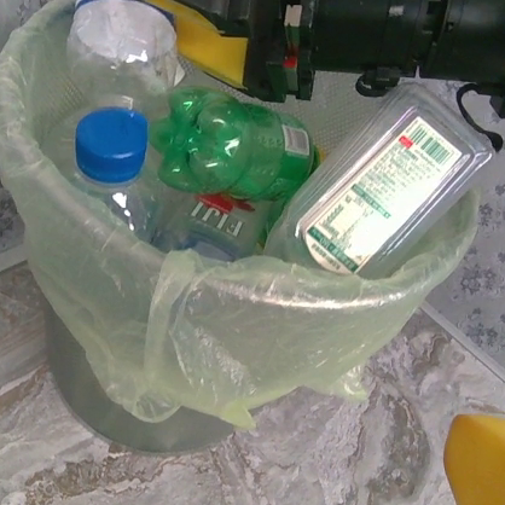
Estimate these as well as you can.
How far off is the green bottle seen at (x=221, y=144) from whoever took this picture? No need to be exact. around 26 centimetres
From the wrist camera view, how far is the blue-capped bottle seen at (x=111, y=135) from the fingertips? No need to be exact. around 16 centimetres
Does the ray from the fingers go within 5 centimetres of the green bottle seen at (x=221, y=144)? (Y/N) Y
